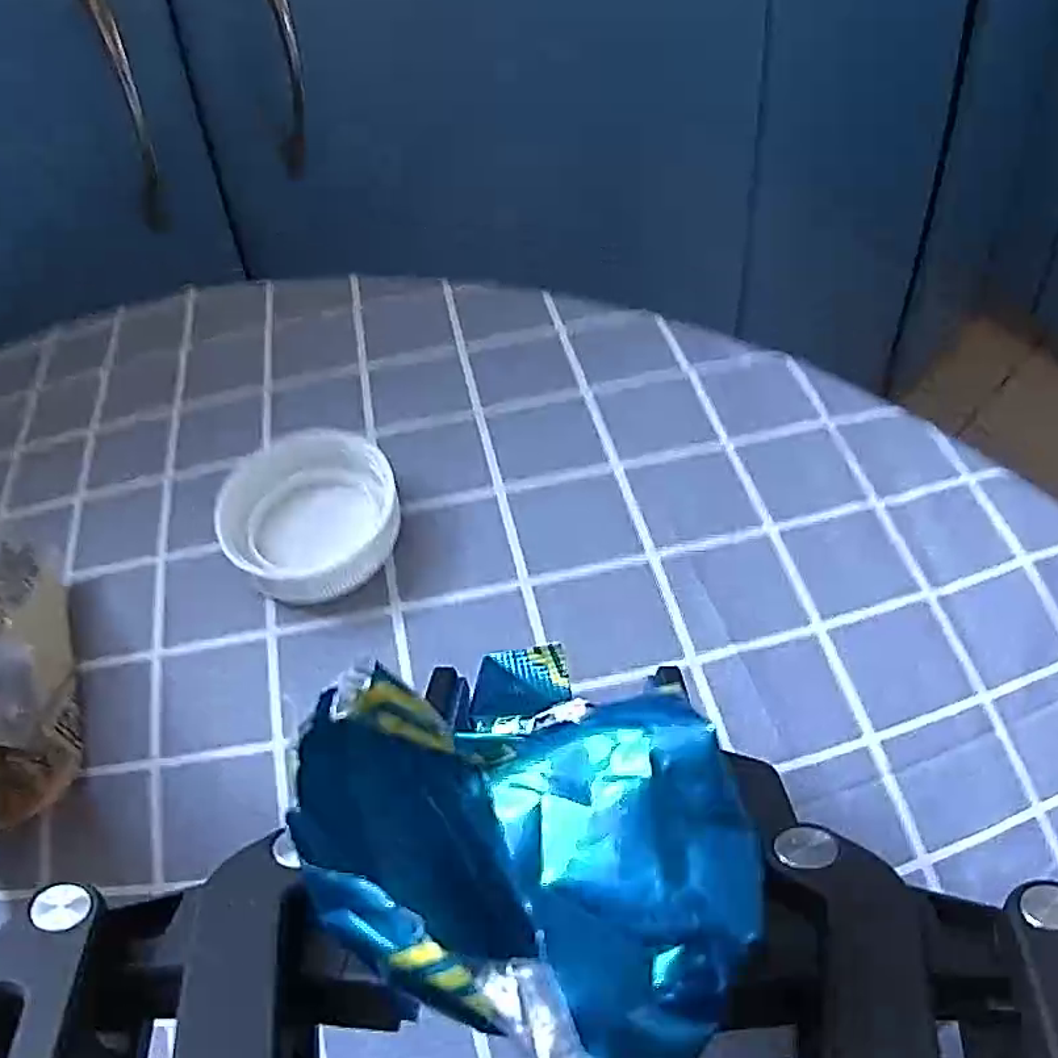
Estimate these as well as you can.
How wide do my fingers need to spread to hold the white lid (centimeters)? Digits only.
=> 4.0
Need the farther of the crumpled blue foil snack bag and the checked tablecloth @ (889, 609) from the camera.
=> checked tablecloth
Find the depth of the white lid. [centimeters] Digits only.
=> 16.9
